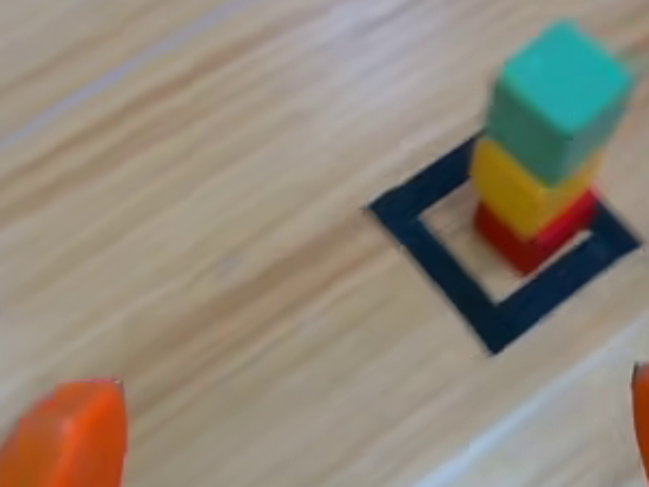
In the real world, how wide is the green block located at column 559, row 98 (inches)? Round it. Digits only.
2

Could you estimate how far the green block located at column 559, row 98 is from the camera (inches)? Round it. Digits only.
13

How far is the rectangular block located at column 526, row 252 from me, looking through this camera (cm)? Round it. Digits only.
40

